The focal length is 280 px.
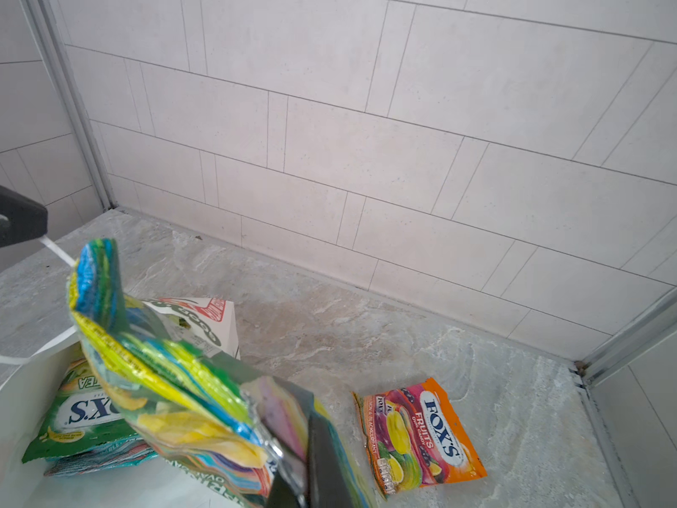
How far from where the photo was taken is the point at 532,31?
404 millimetres

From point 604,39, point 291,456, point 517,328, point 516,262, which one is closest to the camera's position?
point 291,456

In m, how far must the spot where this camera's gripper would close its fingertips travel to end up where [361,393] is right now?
0.415

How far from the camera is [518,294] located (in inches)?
23.33

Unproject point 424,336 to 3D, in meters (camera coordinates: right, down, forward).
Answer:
(0.168, 0.158, 0.587)

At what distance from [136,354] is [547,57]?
1.745ft

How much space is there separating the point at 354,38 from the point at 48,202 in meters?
0.732

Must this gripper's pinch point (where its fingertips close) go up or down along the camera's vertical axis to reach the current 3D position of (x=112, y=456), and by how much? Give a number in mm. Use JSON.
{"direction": "down", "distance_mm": 140}

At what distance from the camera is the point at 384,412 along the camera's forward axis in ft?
1.364

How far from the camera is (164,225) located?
27.12 inches

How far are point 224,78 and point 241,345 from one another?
44.9 cm

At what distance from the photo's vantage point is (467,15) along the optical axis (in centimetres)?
40.8

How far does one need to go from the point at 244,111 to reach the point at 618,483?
2.735 feet

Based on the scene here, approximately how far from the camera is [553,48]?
16.05 inches

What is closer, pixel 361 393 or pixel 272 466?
pixel 272 466

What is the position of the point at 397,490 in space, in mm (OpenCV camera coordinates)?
(76, 287, 362)

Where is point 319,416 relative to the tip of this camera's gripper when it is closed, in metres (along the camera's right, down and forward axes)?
(0.006, -0.008, -0.002)

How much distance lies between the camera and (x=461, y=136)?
1.567ft

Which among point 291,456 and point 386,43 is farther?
point 386,43

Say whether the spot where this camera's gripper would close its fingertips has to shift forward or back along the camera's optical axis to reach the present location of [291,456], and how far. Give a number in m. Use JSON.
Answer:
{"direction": "back", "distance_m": 0.020}

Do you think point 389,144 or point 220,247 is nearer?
point 389,144

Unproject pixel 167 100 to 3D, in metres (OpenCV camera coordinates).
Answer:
(-0.346, -0.287, 0.556)

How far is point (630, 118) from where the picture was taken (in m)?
0.426

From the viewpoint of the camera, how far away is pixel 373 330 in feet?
1.867

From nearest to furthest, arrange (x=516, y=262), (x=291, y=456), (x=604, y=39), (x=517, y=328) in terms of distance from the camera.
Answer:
1. (x=291, y=456)
2. (x=604, y=39)
3. (x=516, y=262)
4. (x=517, y=328)

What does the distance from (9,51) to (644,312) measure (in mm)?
1214

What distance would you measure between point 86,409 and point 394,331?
1.606 feet
